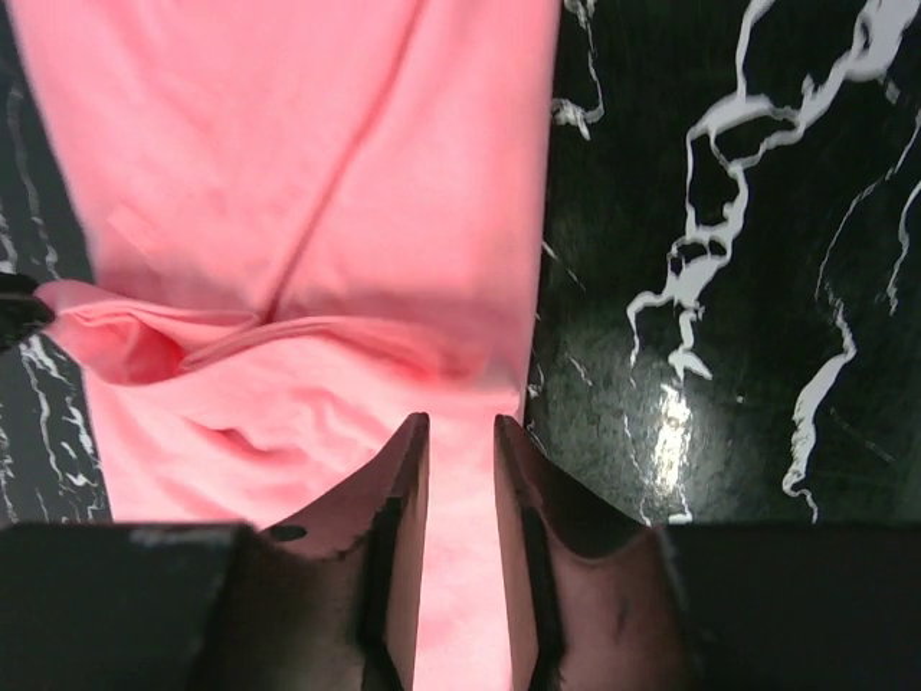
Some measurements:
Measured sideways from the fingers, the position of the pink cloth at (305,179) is 5.1 cm to the left.
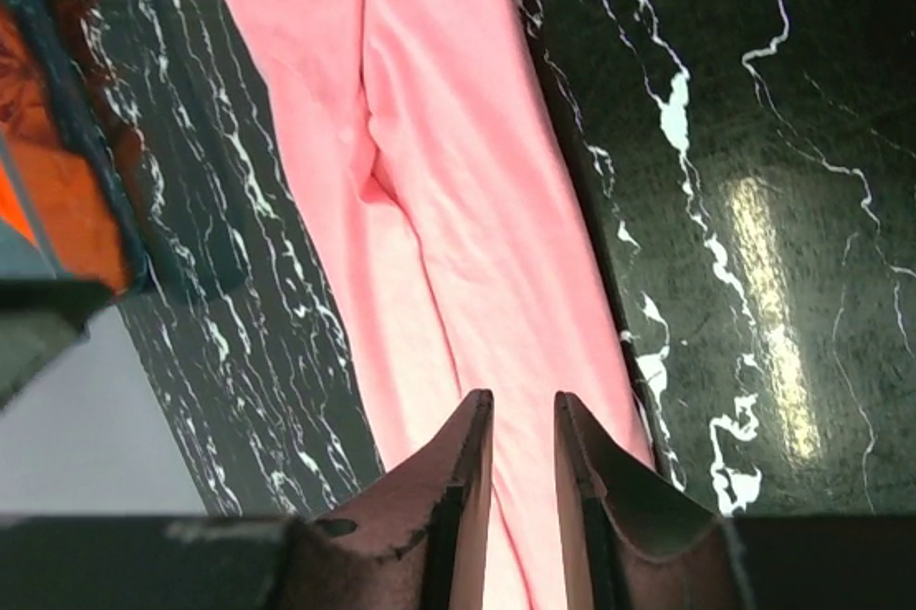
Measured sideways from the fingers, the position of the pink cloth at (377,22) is 7.0 cm to the left.
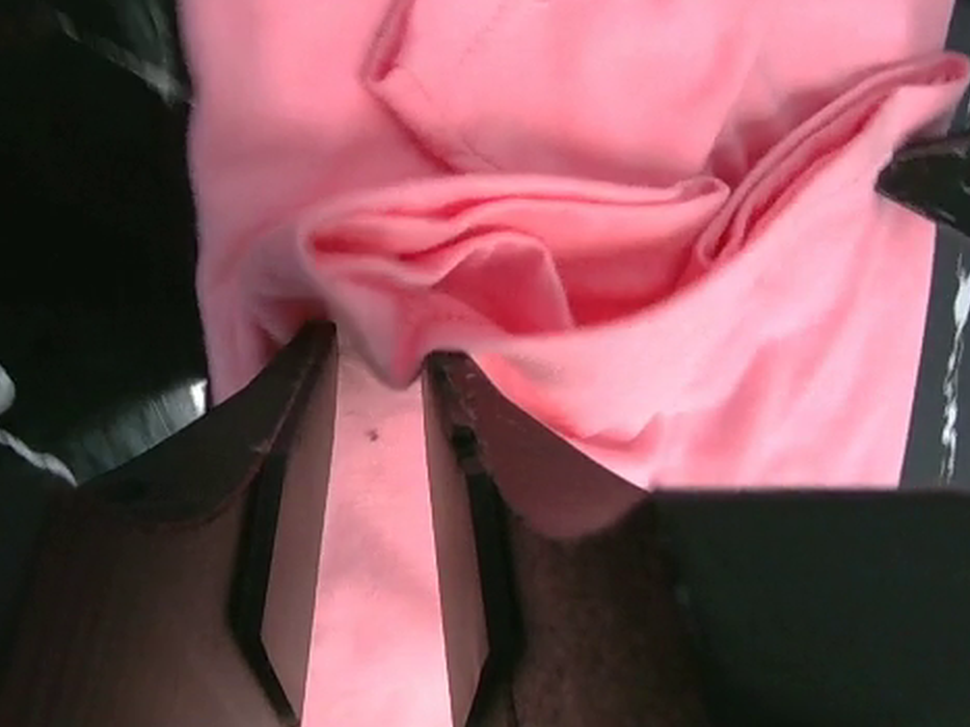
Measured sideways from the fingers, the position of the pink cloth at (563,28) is 3.6 cm to the right.
